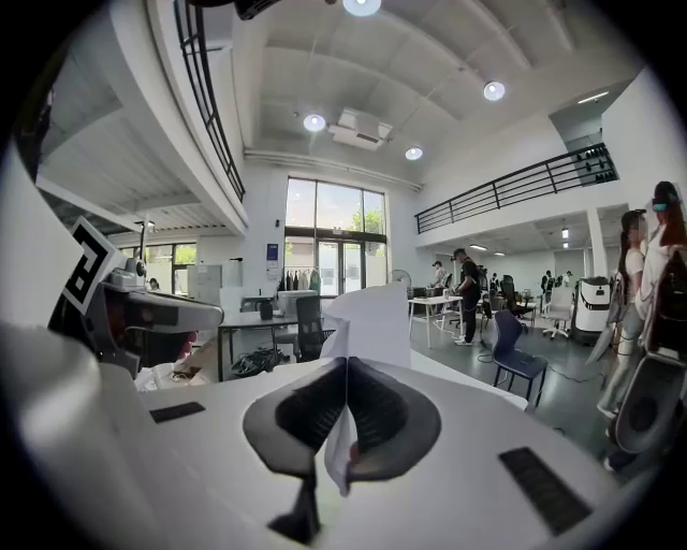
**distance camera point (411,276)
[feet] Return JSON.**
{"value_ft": 19.6}

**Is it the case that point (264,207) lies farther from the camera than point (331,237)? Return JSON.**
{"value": false}

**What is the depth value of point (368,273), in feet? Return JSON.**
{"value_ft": 19.0}

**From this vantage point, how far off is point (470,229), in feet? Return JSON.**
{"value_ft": 13.4}

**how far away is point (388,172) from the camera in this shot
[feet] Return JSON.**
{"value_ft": 17.9}

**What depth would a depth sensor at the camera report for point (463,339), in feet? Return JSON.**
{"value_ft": 8.6}

